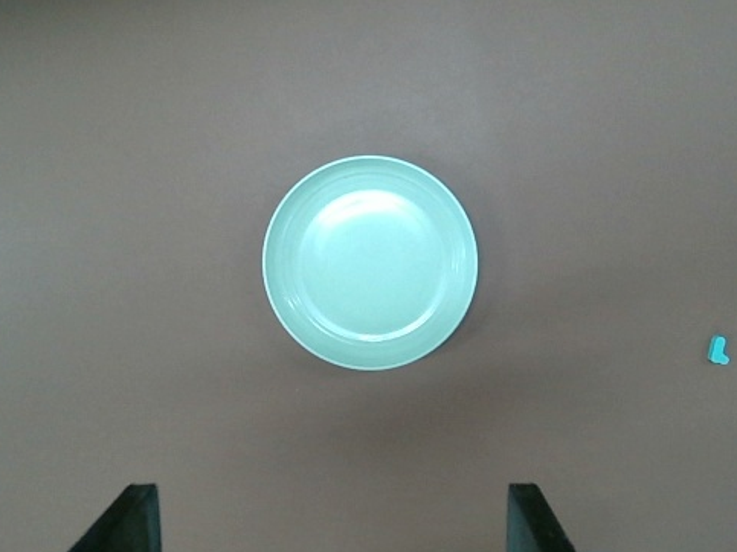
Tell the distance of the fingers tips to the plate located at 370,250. ~405 mm.
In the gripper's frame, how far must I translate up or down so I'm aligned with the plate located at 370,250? 49 mm up.
